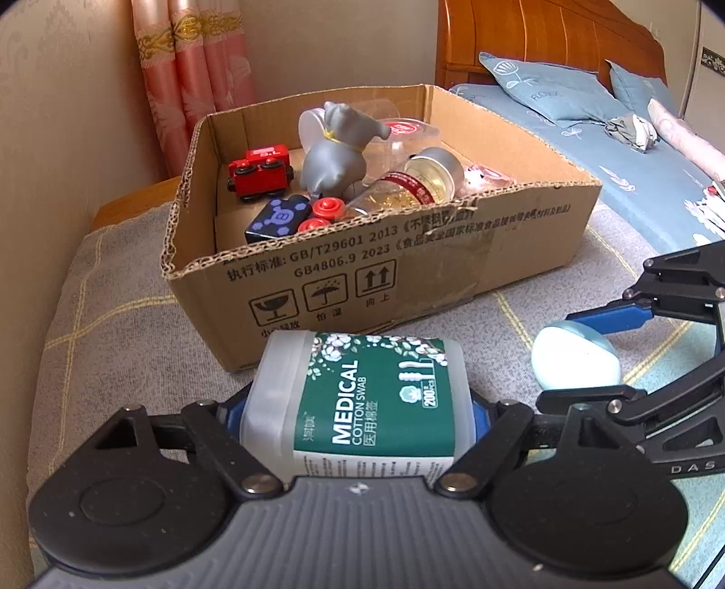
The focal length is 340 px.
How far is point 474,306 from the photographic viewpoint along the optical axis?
202 millimetres

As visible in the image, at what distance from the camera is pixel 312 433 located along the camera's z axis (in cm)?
10.6

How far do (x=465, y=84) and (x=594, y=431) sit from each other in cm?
128.4

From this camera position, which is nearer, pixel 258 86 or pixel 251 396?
pixel 251 396

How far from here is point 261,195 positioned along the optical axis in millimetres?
253

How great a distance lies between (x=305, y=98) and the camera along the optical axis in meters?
0.293

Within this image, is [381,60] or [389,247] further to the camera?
[381,60]

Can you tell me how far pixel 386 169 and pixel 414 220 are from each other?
0.124m

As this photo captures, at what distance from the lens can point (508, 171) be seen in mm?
255

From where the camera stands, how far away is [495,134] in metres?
0.251

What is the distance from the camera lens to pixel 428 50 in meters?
1.050

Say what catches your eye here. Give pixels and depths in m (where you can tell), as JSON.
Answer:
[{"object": "glass jar", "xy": [408, 185]}, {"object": "red toy car", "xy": [261, 171], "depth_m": 0.239}, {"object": "egg case", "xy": [576, 358], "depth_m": 0.150}, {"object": "dark blue block", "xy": [279, 219], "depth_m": 0.189}, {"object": "cardboard box", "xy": [408, 271], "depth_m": 0.161}, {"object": "cotton swab box", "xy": [358, 399], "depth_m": 0.115}]

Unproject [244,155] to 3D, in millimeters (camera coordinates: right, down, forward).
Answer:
(-118, -154, 311)

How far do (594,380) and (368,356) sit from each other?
12.2 cm

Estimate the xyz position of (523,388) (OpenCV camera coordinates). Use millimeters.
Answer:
(90, 46, 165)

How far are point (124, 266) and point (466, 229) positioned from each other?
25.4cm

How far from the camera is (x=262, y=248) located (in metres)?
0.122

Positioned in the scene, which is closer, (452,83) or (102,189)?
(102,189)
